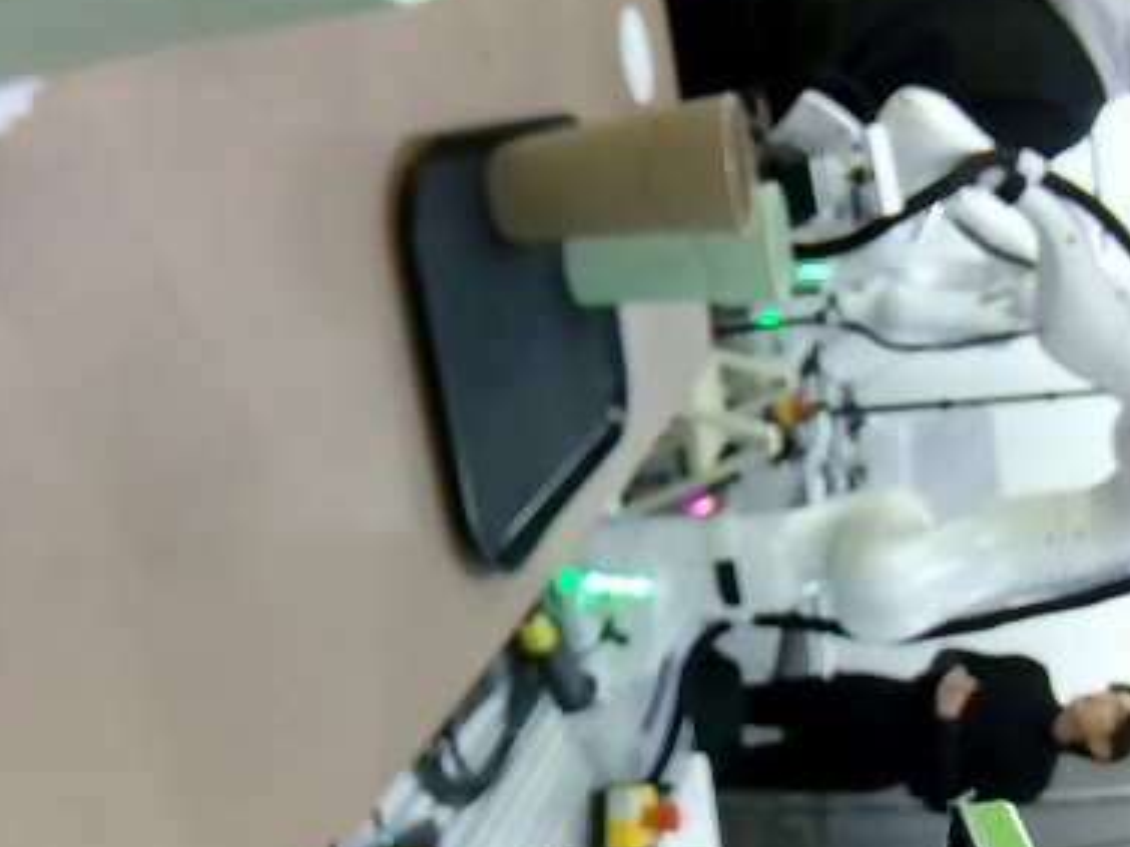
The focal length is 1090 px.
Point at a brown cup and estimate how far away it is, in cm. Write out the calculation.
Location: (653, 172)
Edge pixels: (611, 120), (633, 232)
Size in pixels = sqrt((633 - 611)**2 + (232 - 120)**2) = 114 px
Physical size ~ 6.3 cm
Depth = focal length * physical size / size in pixels = 1090 * 6.3 / 114 = 60.2 cm
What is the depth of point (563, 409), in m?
0.76
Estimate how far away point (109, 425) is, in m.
0.38
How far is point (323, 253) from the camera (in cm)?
51.2
